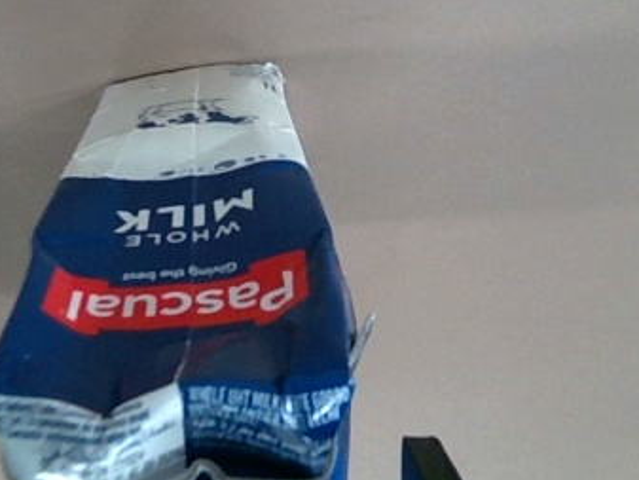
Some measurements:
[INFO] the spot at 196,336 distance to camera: 15.0 centimeters
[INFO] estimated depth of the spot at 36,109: 28.3 centimeters
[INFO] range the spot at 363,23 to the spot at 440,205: 9.1 centimeters
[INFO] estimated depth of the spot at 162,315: 15.5 centimeters
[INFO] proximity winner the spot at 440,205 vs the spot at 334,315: the spot at 334,315
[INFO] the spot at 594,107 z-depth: 31.8 centimeters
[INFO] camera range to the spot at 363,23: 28.5 centimeters
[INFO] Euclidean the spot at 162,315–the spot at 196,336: 1.0 centimeters
